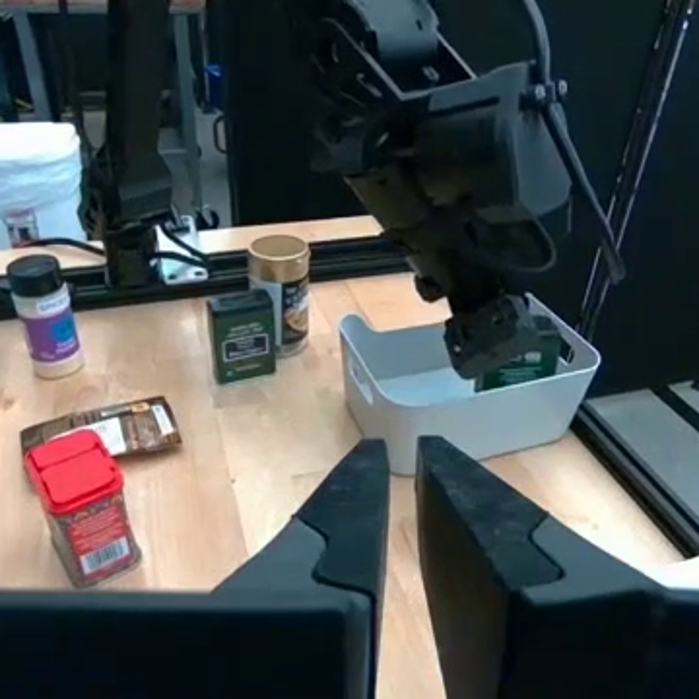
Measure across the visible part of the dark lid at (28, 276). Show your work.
Real size ≈ 4.1 cm
Edge pixels: (10, 281), (58, 270)
Size in pixels = sqrt((58 - 10)^2 + (281 - 270)^2) = 49 px
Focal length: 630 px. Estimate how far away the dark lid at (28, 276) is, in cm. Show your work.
Distance = focal length * real size / size in pixels = 630 * 4.1 / 49 = 52.7 cm
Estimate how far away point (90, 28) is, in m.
2.25
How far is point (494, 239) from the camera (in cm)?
39.1
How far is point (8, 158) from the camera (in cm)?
190.1
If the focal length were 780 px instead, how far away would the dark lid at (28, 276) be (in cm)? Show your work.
Distance = focal length * real size / size in pixels = 780 * 4.1 / 49 = 65.3 cm
